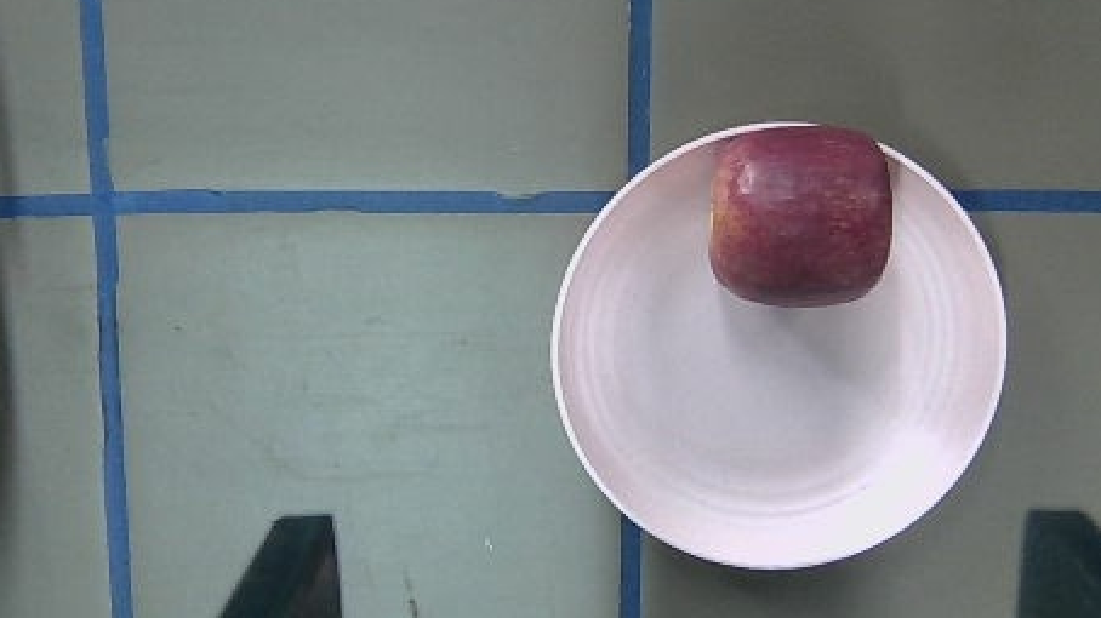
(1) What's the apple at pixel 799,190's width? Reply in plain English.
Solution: Width-wise, the apple at pixel 799,190 comes in at 2.7 inches.
